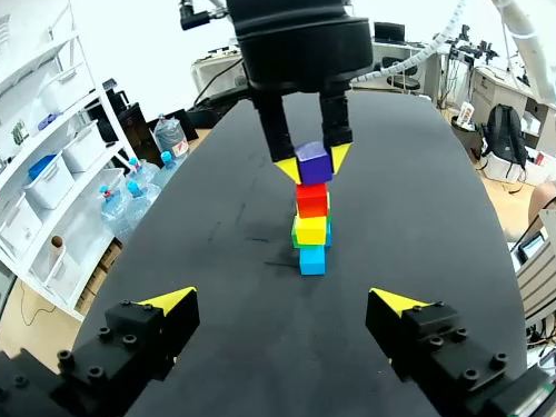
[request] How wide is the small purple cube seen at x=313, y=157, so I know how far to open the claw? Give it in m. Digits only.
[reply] 0.031
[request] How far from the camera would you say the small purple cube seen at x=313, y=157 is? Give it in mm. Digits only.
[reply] 211
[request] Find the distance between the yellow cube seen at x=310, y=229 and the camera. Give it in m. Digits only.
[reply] 0.241
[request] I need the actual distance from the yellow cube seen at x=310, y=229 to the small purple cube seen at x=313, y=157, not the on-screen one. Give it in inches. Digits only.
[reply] 3.0
